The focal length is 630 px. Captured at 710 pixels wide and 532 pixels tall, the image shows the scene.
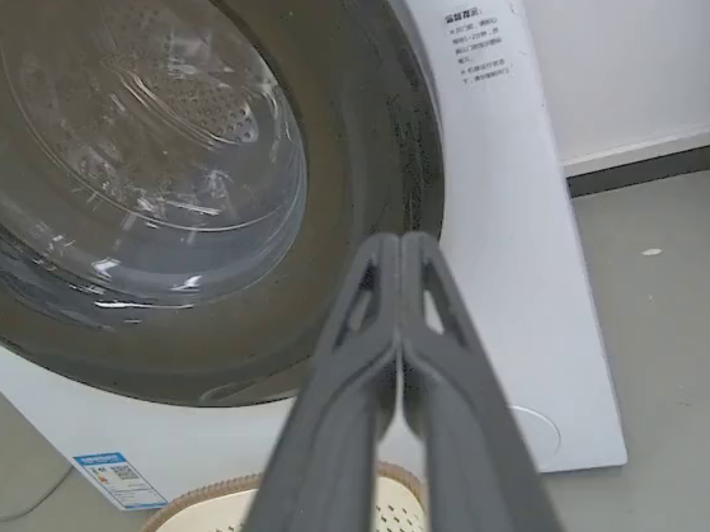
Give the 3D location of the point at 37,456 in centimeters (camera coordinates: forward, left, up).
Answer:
(102.2, 49.9, -29.7)

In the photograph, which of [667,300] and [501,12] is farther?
[667,300]

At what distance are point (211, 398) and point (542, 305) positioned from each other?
0.292 m

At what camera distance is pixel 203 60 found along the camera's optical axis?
17.29 inches

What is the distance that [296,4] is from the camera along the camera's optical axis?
1.089ft

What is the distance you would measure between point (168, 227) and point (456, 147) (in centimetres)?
27.1

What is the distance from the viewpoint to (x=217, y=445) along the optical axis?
0.678 m

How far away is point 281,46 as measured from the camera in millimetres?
359

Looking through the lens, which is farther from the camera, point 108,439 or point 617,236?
point 617,236

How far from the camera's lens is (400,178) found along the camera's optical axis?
0.383 metres

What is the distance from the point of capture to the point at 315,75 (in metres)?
0.363

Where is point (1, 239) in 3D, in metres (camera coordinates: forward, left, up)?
(0.537, 0.298, 0.024)

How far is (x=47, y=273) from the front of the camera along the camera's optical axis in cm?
55.2

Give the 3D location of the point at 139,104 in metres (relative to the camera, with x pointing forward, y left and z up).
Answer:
(0.481, 0.167, 0.125)

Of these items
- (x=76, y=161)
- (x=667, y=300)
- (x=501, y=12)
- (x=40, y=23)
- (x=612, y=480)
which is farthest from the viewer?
(x=667, y=300)

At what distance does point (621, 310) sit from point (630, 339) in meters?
0.051

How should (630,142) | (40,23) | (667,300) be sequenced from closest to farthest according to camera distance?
(40,23), (667,300), (630,142)

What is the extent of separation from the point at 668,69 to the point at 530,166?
1.918 ft

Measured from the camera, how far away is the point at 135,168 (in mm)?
521

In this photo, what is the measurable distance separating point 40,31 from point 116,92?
0.065 meters

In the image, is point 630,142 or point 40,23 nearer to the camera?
point 40,23

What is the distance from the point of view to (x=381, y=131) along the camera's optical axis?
1.201ft

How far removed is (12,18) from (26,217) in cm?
17.6
